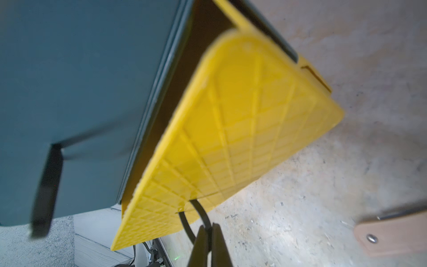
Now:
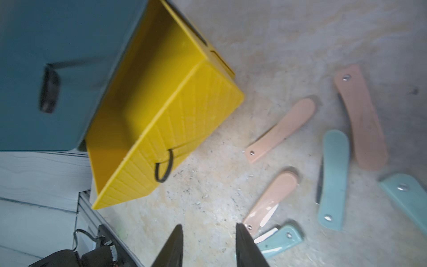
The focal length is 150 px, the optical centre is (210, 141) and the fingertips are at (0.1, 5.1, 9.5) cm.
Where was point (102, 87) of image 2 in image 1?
[133, 151]
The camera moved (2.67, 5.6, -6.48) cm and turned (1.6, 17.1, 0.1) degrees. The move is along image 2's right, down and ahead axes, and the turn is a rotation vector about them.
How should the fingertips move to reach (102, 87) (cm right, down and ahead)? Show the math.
Match in image 1: (133, 151)
Lens distortion: small
Without the rotation = (133, 151) rotated by (-1.6, -17.1, -0.1) degrees = (63, 158)
Shift in y = 158 - 87 = 71 px
Pixels from centre = 158 - 141 = 17 px
Depth = (focal length * move down - pixels from centre * move ahead) / shift = (150 * 5.6 - 17 * (-6.48)) / 71 = (840 - (-110.16)) / 71 = 950.16 / 71 = 13.4 cm
Right of the camera ~ -9.7 cm
Down from the camera ~ -4.5 cm
Offset = (right, down, depth) - fingertips = (-9.7, -4.5, 13.4) - (0.1, 5.1, 9.5) = (-9.8, -9.6, 3.9) cm
Between the fingers? no
